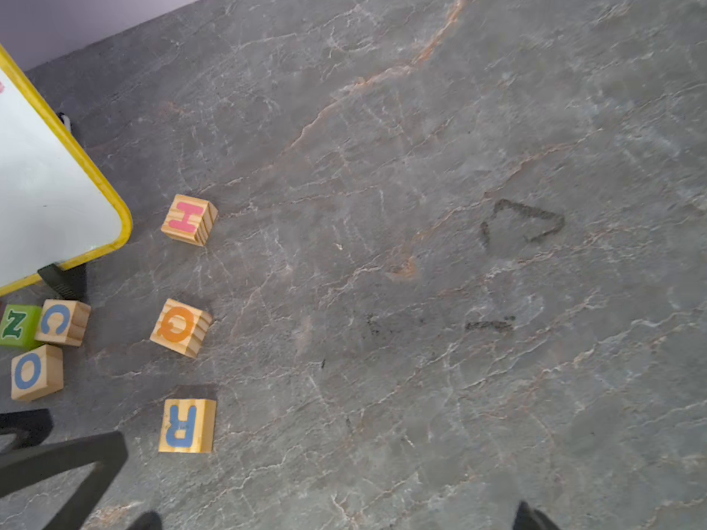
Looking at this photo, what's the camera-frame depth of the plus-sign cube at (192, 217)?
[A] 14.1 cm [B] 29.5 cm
[B] 29.5 cm
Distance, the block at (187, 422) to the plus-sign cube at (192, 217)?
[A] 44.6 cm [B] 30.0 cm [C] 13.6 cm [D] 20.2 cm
[C] 13.6 cm
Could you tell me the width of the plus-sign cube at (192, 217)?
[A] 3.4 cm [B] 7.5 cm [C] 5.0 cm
[A] 3.4 cm
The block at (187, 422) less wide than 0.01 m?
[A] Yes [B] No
[B] No
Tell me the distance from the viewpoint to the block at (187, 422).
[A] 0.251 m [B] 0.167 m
[A] 0.251 m
